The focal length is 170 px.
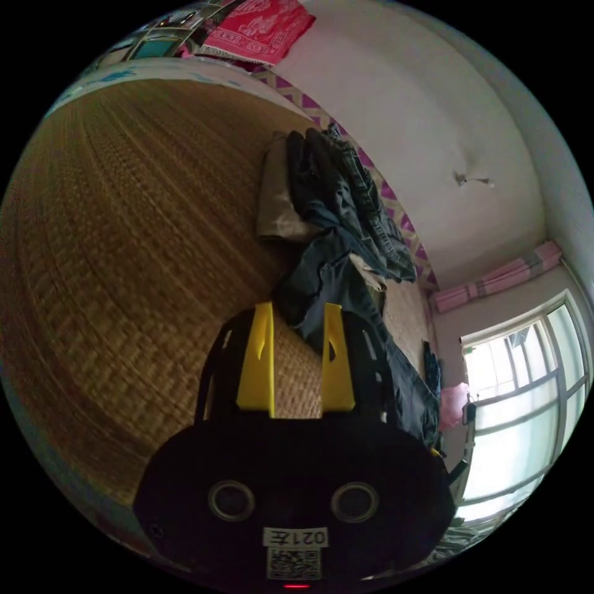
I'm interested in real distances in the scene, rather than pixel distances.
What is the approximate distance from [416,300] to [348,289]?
1.167 meters

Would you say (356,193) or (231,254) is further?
(356,193)

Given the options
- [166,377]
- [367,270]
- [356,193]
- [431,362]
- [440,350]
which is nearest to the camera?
[166,377]

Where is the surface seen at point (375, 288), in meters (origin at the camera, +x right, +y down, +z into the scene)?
(0.217, -0.038, 0.477)

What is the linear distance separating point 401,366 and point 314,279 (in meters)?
0.473

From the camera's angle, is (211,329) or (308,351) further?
(308,351)

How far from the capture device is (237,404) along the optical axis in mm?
60

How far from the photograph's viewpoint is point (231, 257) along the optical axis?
0.644 ft

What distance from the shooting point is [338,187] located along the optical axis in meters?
0.228

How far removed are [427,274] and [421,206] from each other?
2.971ft

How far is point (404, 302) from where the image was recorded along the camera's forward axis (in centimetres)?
82.3

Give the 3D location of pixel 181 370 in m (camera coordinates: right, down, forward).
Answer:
(-0.104, 0.060, 0.126)

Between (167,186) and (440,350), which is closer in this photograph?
(167,186)

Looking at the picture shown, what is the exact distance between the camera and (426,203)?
1423 mm

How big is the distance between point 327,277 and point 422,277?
7.861ft

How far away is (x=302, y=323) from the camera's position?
220 millimetres

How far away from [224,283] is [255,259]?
0.189 ft

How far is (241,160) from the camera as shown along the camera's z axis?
261 mm

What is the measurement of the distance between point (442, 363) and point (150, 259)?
7.551ft

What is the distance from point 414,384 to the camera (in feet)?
1.857

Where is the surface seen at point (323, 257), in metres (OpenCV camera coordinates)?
(0.034, -0.066, 0.256)

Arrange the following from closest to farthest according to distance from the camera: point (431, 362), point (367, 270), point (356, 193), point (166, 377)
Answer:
point (166, 377)
point (356, 193)
point (367, 270)
point (431, 362)

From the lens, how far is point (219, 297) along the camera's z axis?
0.173m
